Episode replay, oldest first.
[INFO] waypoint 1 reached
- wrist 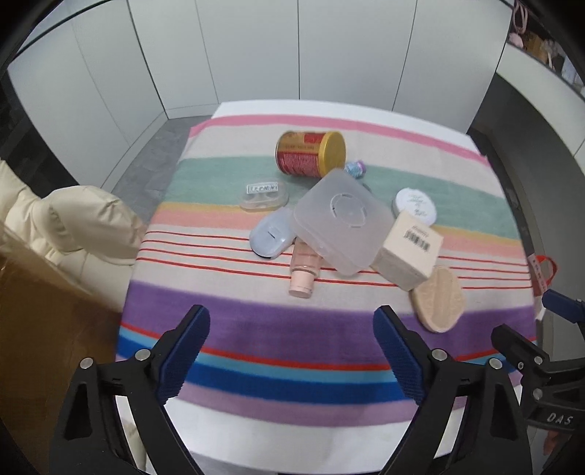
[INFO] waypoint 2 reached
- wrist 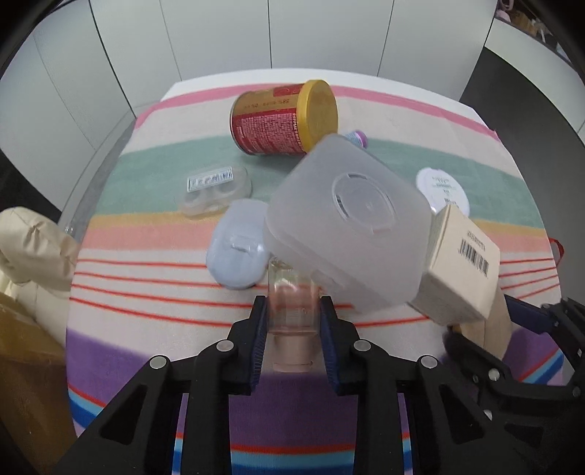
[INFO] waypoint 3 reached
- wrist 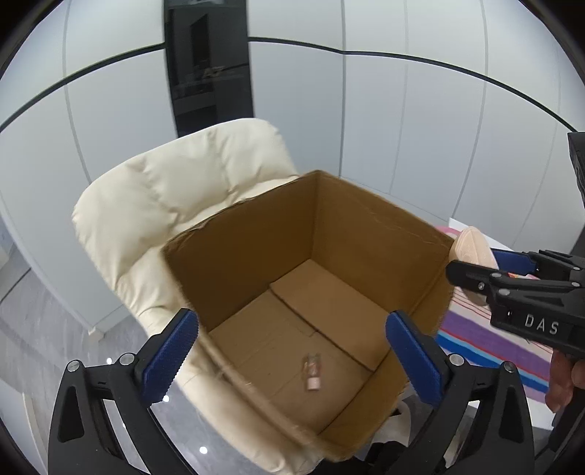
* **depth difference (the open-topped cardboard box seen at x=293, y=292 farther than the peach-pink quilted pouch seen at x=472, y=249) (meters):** 0.30
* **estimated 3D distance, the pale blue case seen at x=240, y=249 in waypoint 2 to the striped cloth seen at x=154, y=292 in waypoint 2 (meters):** 0.07
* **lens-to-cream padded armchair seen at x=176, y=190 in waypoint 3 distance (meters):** 0.39
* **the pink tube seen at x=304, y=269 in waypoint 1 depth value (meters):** 0.20
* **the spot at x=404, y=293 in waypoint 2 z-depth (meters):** 0.09
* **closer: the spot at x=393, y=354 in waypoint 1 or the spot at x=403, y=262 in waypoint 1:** spot at x=393, y=354 in waypoint 1
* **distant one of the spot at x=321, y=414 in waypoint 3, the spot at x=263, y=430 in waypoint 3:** spot at x=321, y=414 in waypoint 3
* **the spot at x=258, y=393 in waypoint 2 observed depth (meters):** 0.11
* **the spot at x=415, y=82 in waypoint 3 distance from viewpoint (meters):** 0.85
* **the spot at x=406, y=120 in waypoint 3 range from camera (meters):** 1.04
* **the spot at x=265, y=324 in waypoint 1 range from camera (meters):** 0.19
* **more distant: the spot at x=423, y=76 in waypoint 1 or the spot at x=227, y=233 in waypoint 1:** spot at x=423, y=76 in waypoint 1
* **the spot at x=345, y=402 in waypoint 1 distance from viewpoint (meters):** 0.16
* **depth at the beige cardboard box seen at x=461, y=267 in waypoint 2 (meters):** 0.09
